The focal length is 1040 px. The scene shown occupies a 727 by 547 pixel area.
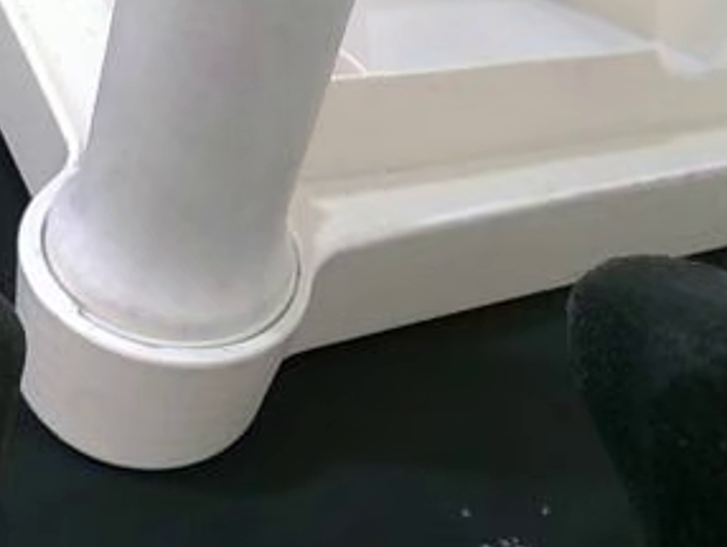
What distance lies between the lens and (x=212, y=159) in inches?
6.84

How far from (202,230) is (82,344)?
31mm

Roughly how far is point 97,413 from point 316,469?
5.0cm

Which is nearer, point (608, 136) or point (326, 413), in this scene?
point (326, 413)

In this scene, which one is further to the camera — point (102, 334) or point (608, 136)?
point (608, 136)

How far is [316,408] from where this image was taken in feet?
0.76

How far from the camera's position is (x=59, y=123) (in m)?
0.22

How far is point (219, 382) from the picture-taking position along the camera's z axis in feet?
0.65

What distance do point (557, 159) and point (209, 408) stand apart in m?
0.16

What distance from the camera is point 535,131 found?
12.14 inches

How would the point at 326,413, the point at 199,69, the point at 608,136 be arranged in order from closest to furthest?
the point at 199,69
the point at 326,413
the point at 608,136

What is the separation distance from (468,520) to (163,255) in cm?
9.1

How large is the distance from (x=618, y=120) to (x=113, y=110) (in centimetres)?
20.0

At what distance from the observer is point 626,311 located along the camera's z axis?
0.315 ft

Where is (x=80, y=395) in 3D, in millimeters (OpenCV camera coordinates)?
(-54, 23, 195)

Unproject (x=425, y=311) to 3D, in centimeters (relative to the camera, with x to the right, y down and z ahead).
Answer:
(1.4, 0.9, 25.2)

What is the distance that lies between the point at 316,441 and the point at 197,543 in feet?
0.12

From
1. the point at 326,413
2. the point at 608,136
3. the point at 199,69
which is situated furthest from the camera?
the point at 608,136

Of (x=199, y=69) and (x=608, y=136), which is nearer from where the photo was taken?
(x=199, y=69)

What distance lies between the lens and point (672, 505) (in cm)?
8.6

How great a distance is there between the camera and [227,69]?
162 mm

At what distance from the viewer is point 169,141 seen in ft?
0.56

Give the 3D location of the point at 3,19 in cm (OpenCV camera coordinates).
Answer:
(-8.7, -6.2, 24.1)
